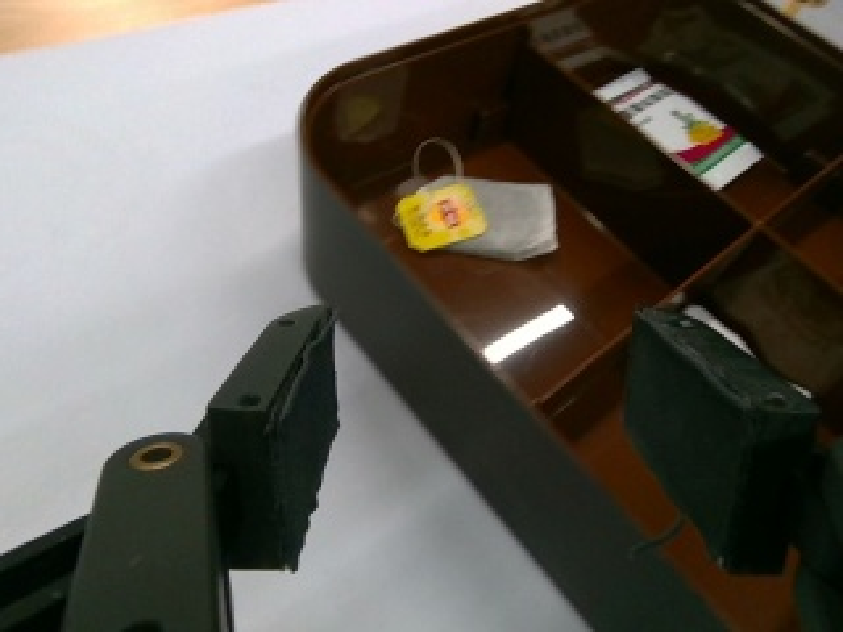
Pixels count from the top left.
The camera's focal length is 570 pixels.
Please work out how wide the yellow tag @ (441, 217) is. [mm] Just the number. 34
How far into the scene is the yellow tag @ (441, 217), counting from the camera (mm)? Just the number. 232
